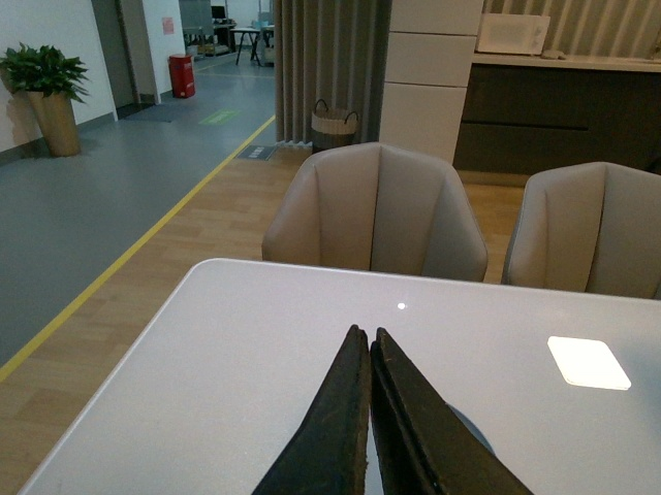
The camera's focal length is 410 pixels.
<question>How far is the spot at pixel [228, 287] from me, looking through this camera? (in millimetres) Answer in a sentence.</question>
<answer>The camera is separated from the spot at pixel [228, 287] by 750 mm.</answer>
<question>Please tell me the depth of the spot at pixel [269, 256] as seen from the camera. (in millimetres) Answer in a sentence.</question>
<answer>The spot at pixel [269, 256] is at a depth of 892 mm.</answer>
<question>How far away from the viewer does the spot at pixel [607, 442] sit? (in millimetres) Answer in a sentence.</question>
<answer>From where the picture was taken, the spot at pixel [607, 442] is about 479 mm away.</answer>
<question>How far is the spot at pixel [607, 442] away from the spot at pixel [216, 342]? (in millimetres) Answer in a sentence.</question>
<answer>Measured point to point, the spot at pixel [607, 442] and the spot at pixel [216, 342] are 525 mm apart.</answer>
<question>Now find how far the spot at pixel [576, 271] is from the spot at pixel [269, 256]. (in millimetres) Answer in a sentence.</question>
<answer>The segment joining the spot at pixel [269, 256] and the spot at pixel [576, 271] has a length of 678 mm.</answer>
